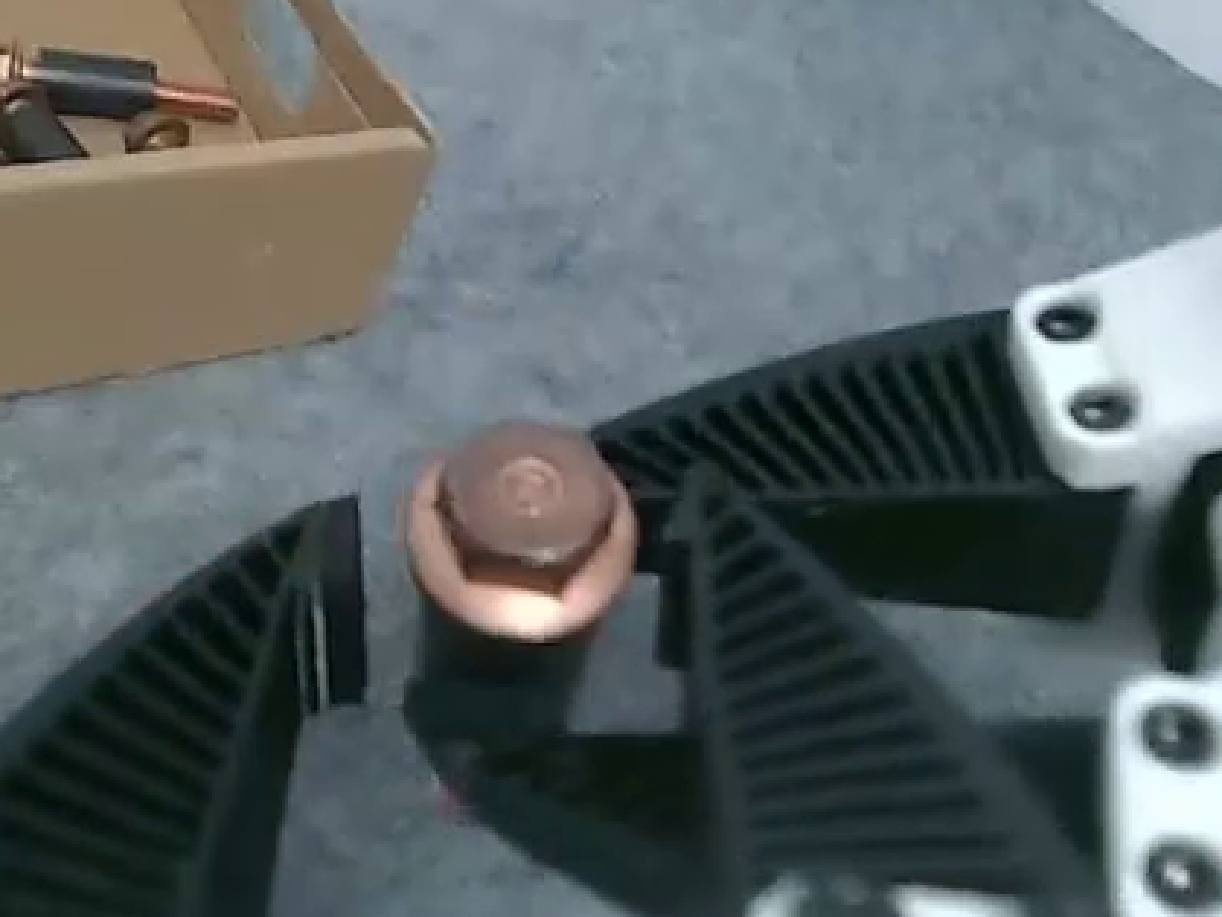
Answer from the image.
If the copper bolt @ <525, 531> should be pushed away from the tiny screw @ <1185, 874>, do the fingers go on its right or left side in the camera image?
Right.
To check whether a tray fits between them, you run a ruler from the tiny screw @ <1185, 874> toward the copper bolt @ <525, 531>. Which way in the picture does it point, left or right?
Left.
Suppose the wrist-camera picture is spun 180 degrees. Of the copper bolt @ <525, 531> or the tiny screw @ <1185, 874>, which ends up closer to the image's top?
The tiny screw.
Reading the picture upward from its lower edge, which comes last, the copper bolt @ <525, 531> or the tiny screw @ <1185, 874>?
The copper bolt.
